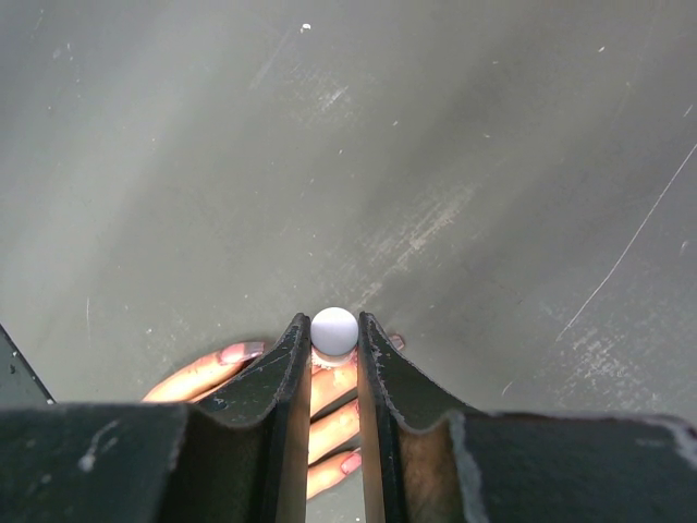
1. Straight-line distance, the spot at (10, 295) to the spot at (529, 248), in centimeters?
~33.0 cm
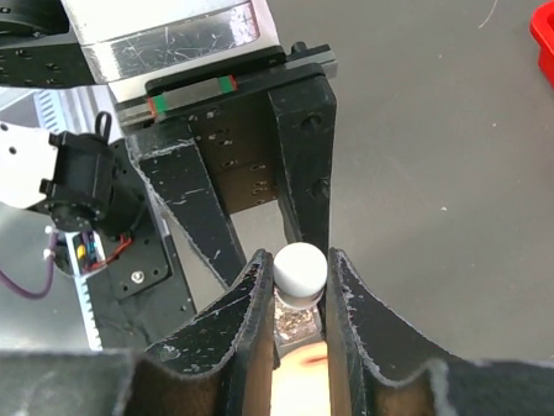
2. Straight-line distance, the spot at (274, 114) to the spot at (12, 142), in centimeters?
~35.6 cm
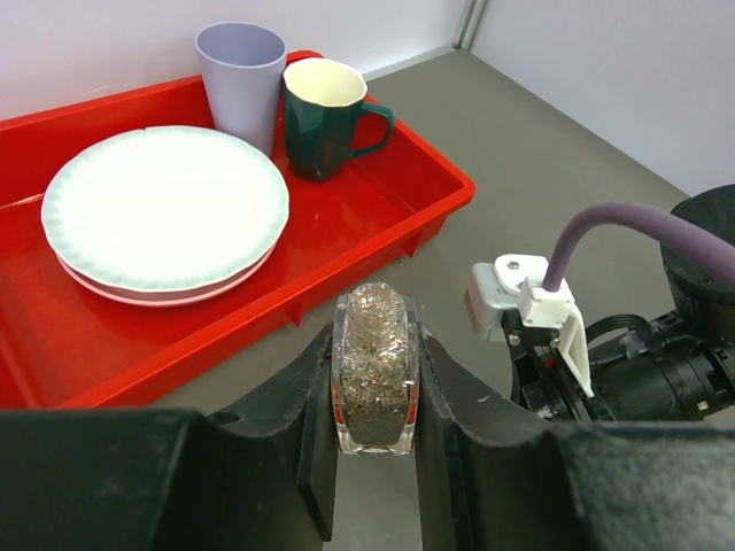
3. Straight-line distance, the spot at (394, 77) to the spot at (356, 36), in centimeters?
~8.7 cm
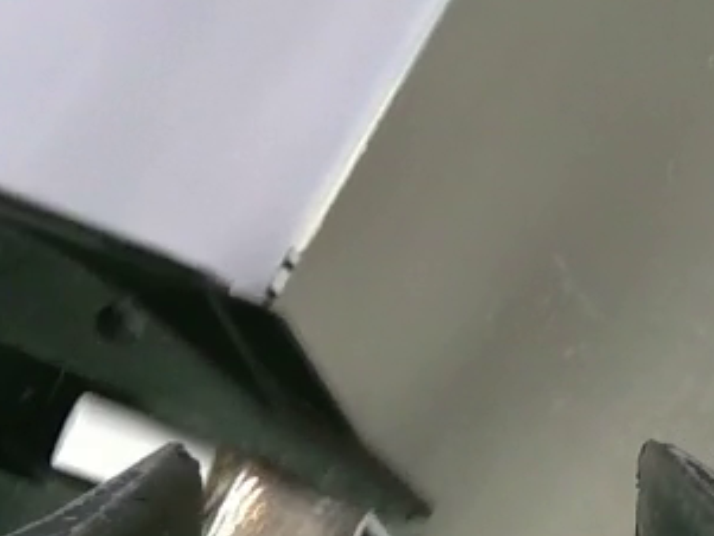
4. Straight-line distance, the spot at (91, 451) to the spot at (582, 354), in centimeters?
~40.6 cm
